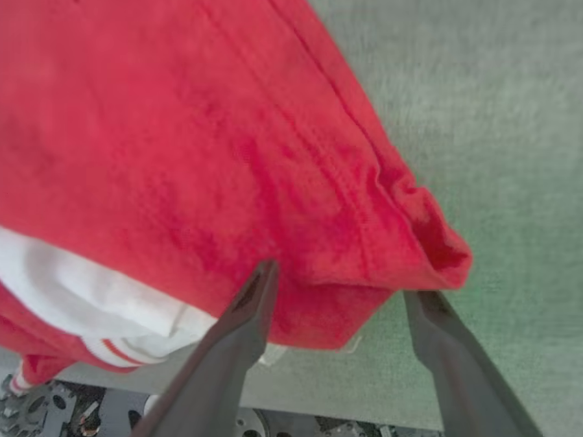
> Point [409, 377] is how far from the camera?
12.3 centimeters
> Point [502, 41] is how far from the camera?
7.5 centimeters
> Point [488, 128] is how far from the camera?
8.4 centimeters
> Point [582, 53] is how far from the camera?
7.0 centimeters
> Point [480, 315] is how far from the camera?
10.1 centimeters
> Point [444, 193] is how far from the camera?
9.3 centimeters
